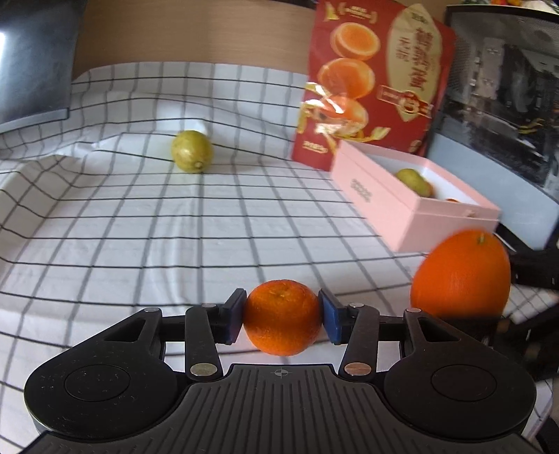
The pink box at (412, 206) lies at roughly 234 millimeters from the camera.
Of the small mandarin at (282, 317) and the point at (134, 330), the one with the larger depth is the small mandarin at (282, 317).
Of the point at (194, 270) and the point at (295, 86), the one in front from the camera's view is the point at (194, 270).
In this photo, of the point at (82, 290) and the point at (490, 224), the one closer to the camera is the point at (82, 290).
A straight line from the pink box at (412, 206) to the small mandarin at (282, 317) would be 183 millimeters long.
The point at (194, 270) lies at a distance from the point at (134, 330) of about 121 millimeters.
